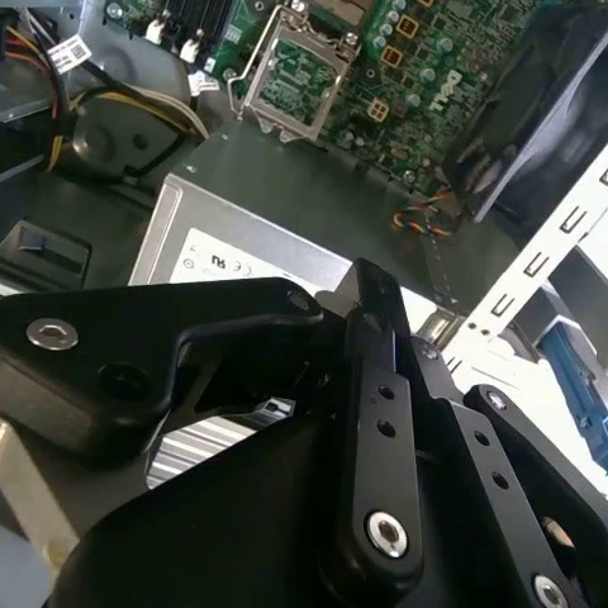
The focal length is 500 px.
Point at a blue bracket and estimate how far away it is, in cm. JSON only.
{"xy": [590, 414], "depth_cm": 30.7}
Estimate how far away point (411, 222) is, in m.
0.296
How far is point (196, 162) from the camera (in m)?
0.221
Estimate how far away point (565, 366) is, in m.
0.348
